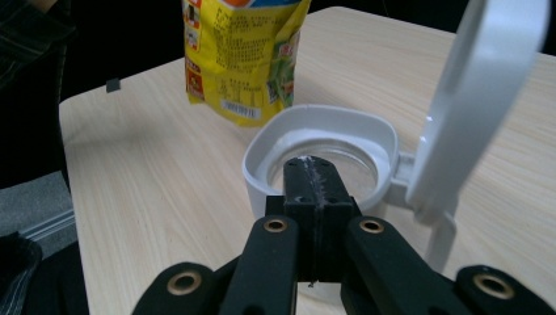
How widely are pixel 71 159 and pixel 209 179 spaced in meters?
0.189

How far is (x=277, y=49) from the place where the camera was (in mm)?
219

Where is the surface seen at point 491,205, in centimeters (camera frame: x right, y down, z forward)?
(17.4, 3.8, 23.0)

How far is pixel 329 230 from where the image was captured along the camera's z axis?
0.077m

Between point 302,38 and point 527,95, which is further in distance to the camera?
point 302,38

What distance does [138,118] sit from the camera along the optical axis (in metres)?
0.392

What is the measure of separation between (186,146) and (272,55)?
166mm

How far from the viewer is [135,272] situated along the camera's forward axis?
223mm

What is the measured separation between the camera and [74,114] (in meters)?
0.425

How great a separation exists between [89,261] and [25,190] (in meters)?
1.461

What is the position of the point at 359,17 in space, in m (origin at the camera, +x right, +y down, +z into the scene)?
(0.171, -0.290, 0.582)

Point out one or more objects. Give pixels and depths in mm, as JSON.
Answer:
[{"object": "pouch", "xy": [243, 53], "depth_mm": 216}, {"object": "open lid", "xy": [472, 99], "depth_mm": 70}]

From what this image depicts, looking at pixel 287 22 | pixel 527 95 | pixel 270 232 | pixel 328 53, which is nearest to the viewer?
pixel 270 232

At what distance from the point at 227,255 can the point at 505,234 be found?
0.692 ft

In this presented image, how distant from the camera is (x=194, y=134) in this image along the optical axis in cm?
35.1

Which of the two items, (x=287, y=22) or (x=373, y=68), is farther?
(x=373, y=68)

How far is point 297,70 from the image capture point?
44.4 centimetres

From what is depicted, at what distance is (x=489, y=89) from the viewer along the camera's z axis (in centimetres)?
6.8
